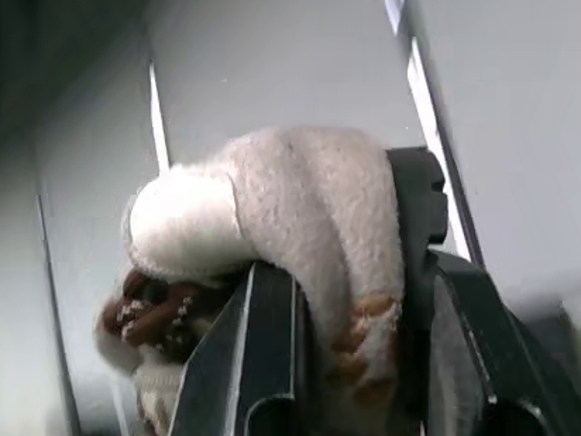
Input: I want to know how far the point at (195, 213) is from the camera. Round it.
Output: approx. 0.09 meters
Input: If I'm looking through this camera, how far away is the point at (267, 285)? Round it.
Output: approx. 0.08 meters
Input: Determine whether the point at (365, 397) is positioned at a distance of less than 0.1 meters from the camera. Yes or no?
Output: yes
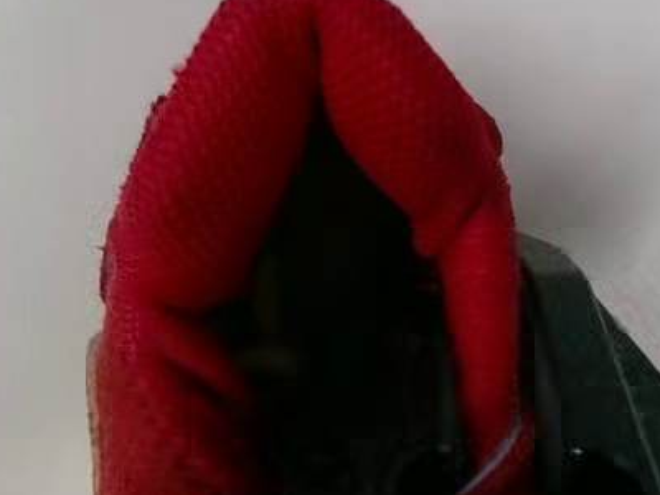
Input: I want to know how far the point at (543, 329) is from the camera. Round it.
Output: approx. 0.06 meters
Input: If I'm looking through this camera, how far away is the point at (406, 353)? Round it.
Output: approx. 0.07 meters
Input: Determine whether the point at (497, 183) is positioned at a distance of less than 0.1 meters from the camera. Yes or no?
Output: yes
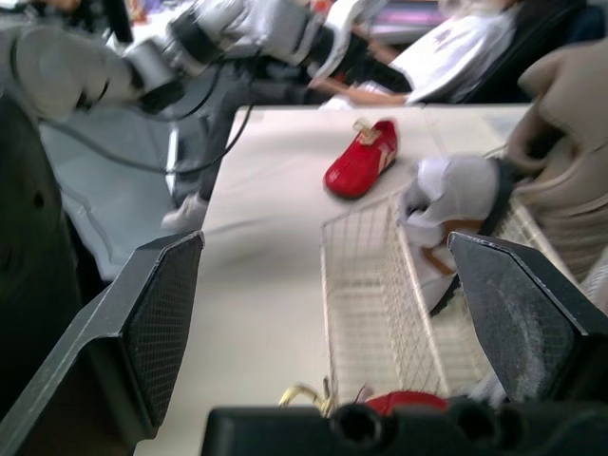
Input: I want to know how far the point at (502, 332) is from the camera. Round it.
Output: approx. 0.08 meters
Input: If I'm looking through this camera, how far away is the point at (386, 122)? Round it.
Output: approx. 0.58 meters
Input: Determine whether the point at (267, 189) is positioned at a distance of less than 0.4 meters from the camera. Yes or no?
Output: no
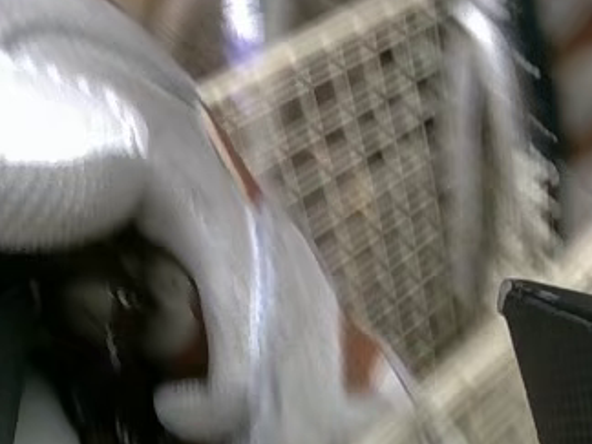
Input: I want to know how far the point at (587, 349) is from the camera. Round it.
Output: approx. 0.09 meters
Input: If I'm looking through this camera, how far away is the point at (134, 379)? Round it.
Output: approx. 0.09 meters
Input: Determine whether the point at (84, 390) is positioned at a distance of less than 0.06 meters from the camera. Yes or no?
Output: no
